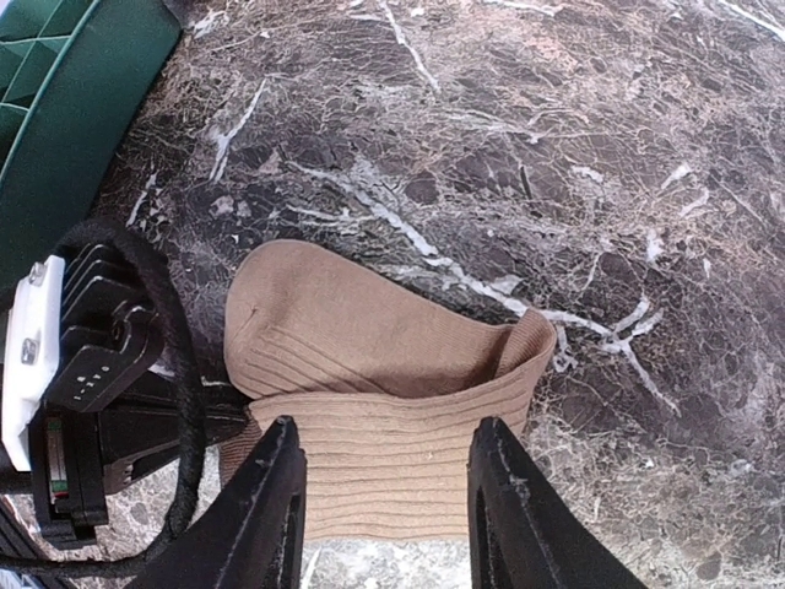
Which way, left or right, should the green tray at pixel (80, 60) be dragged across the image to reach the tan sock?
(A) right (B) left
A
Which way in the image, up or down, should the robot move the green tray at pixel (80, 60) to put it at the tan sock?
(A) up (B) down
B
